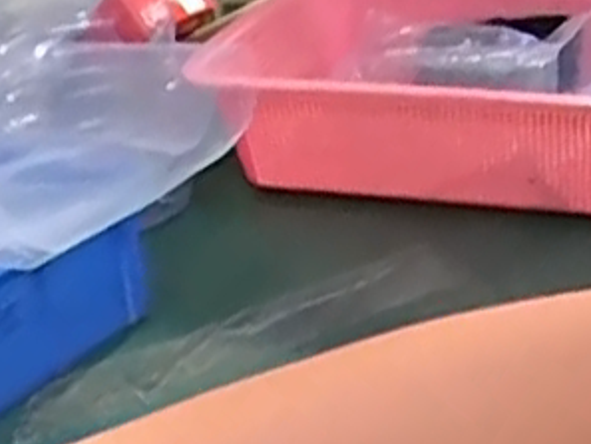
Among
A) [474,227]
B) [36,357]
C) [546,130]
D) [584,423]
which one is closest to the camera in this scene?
[584,423]

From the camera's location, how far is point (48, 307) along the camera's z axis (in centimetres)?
51.7

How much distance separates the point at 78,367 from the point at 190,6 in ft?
0.94

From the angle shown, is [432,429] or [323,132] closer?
[432,429]

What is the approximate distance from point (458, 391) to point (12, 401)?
0.920 feet

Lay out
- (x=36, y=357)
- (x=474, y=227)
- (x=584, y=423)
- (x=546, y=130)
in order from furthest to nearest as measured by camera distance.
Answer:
1. (x=474, y=227)
2. (x=546, y=130)
3. (x=36, y=357)
4. (x=584, y=423)

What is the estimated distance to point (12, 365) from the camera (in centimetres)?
51.1

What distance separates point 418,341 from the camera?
30.5 cm

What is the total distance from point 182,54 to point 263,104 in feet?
0.17

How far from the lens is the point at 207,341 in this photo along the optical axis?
54.9 centimetres

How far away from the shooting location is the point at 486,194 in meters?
0.63

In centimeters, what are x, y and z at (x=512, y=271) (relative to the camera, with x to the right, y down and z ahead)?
(11.4, 2.6, 60.5)

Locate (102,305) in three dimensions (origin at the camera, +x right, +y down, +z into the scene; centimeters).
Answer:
(-8.8, 3.8, 54.1)

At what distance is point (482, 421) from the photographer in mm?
286

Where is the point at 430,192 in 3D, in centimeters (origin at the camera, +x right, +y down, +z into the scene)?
(7.6, -1.7, 64.8)

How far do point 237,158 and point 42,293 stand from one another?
0.645 feet

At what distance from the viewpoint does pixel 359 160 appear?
0.65 metres

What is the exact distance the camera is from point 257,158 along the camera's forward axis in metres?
0.67

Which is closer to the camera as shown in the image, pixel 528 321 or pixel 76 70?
pixel 528 321

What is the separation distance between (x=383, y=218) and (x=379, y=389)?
0.37 m

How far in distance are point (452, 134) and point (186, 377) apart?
192 mm

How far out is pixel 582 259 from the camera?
2.044 feet

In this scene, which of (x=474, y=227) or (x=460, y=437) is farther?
(x=474, y=227)
